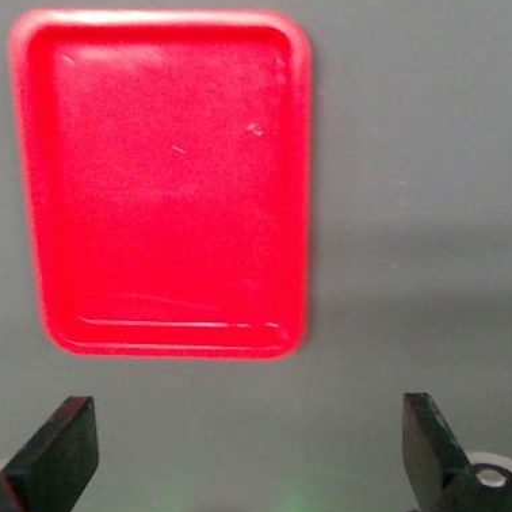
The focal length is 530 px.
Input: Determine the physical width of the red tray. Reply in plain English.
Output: Side to side, the width of the red tray is about 27.0 cm.
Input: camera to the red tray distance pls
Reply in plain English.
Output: The red tray lies at roughly 50.1 cm from the camera.
